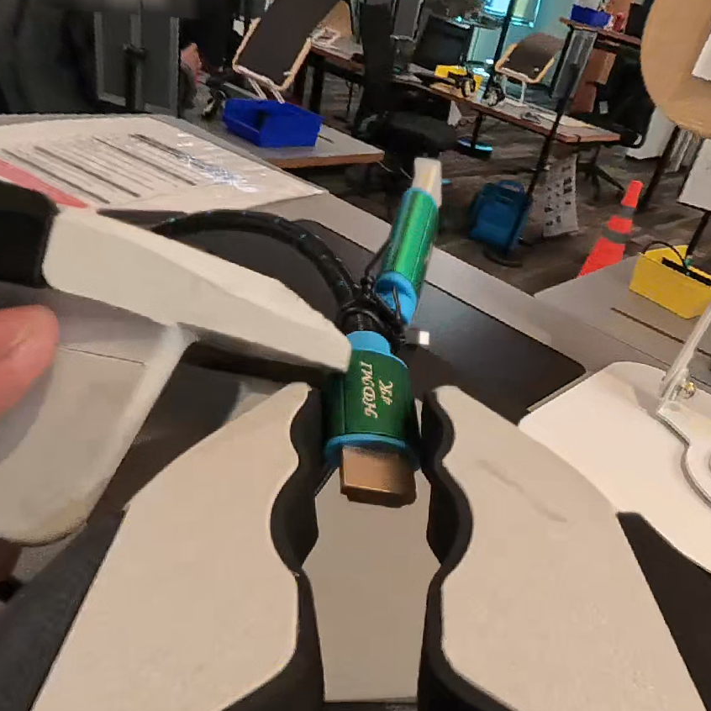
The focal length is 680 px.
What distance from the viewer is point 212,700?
2.57 inches

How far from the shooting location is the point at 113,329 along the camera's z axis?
0.405 ft

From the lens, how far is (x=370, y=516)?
0.267 m

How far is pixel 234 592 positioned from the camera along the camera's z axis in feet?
0.259

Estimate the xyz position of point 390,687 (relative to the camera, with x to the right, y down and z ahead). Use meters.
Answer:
(0.011, 0.106, 0.199)

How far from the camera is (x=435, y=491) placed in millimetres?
100

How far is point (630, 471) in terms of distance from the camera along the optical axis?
0.323m

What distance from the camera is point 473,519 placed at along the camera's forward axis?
90 millimetres

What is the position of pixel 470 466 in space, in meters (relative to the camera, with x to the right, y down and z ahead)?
(0.018, 0.018, 0.102)

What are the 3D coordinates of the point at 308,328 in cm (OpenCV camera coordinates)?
(-0.8, -0.3, 12.9)

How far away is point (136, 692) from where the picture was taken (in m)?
0.066

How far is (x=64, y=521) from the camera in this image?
11.8cm
